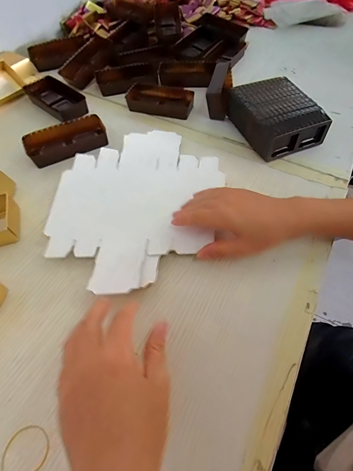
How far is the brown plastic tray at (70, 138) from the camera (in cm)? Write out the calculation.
Endpoints: (26, 154), (105, 127)
Actual size ≈ 12.9 cm
Size in the image = √((105 − 26)² + (154 − 127)²) = 83 px
Focal length ≈ 290 px
Depth = focal length × actual size ÷ size in the image = 290 × 12.9 ÷ 83 = 45.1 cm
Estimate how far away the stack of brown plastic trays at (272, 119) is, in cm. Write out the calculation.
Endpoints: (245, 84), (304, 150)
Actual size ≈ 14.4 cm
Size in the image = √((304 − 245)² + (150 − 84)²) = 89 px
Depth = focal length × actual size ÷ size in the image = 290 × 14.4 ÷ 89 = 46.9 cm
